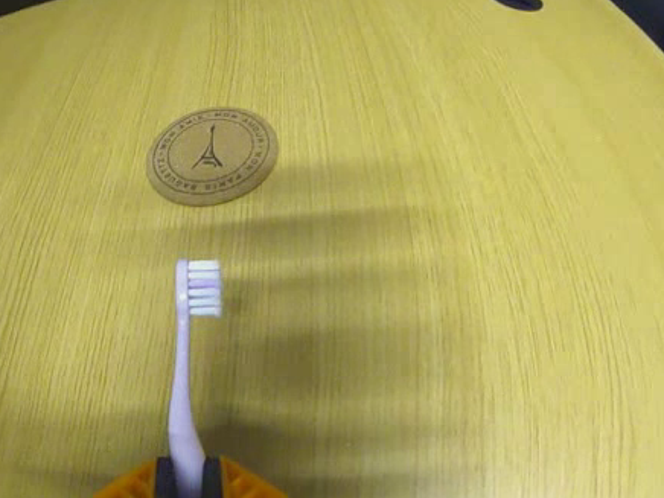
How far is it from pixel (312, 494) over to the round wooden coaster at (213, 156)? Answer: 0.249 m
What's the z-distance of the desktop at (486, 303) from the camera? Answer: 0.266 m
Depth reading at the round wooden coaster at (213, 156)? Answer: 0.326 m
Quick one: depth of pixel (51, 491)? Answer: 0.205 m
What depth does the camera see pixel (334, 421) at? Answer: 0.233 m
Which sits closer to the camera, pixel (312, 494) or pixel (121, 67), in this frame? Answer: Pixel (312, 494)
